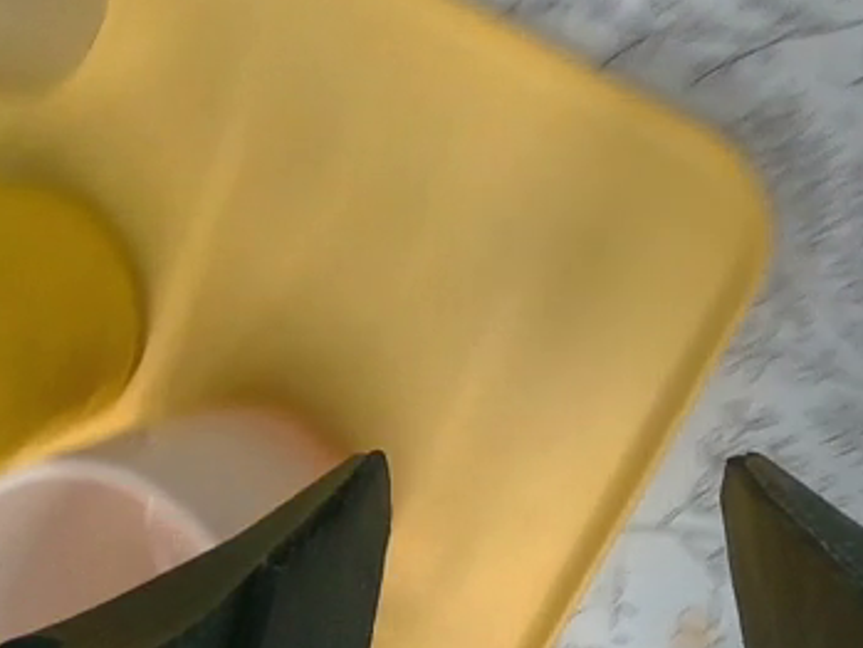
| gripper lateral delta to the yellow tray located at column 406, row 226 | left 46 millimetres |
| fingers to the yellow tray located at column 406, row 226 forward along the tool axis | 134 millimetres |
